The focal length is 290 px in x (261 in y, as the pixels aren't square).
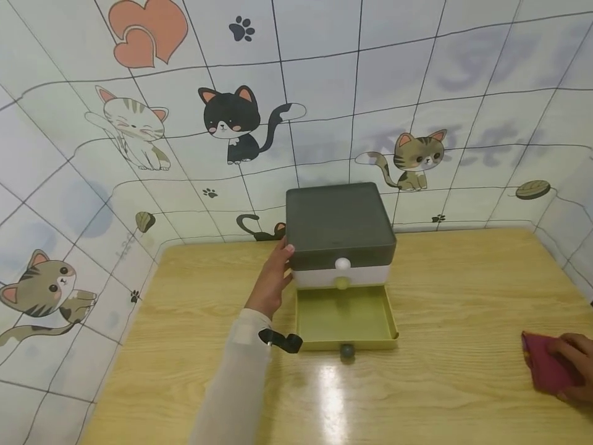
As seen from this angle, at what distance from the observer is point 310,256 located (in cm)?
54.1

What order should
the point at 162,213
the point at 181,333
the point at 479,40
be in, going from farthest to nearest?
the point at 162,213
the point at 181,333
the point at 479,40

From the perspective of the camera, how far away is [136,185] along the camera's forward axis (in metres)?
0.663

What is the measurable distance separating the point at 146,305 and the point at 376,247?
1.893ft

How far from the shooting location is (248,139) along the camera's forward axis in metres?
0.581

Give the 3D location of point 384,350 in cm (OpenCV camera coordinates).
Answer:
(17.1, 27.6, 57.4)

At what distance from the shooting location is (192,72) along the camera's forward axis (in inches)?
18.44

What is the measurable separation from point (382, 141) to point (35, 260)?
66.1 centimetres

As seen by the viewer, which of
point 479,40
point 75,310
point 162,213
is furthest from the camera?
point 162,213

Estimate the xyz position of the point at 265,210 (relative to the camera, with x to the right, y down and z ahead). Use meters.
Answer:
(-0.078, -0.034, 0.727)

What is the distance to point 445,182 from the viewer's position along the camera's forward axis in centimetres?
69.5

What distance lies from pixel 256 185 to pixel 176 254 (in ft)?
1.160

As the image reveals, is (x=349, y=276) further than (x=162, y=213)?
No

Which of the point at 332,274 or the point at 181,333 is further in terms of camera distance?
the point at 181,333

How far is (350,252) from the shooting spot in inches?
20.86

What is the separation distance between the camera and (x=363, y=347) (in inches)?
22.48

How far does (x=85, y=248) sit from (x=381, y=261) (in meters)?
0.561

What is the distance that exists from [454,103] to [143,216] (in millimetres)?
733

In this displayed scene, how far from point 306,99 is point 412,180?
0.340m

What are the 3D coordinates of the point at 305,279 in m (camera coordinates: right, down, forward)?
(0.018, 0.128, 0.594)

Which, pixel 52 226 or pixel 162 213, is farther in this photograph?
pixel 162 213

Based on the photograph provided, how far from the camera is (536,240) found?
2.487 ft

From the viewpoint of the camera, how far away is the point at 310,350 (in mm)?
595
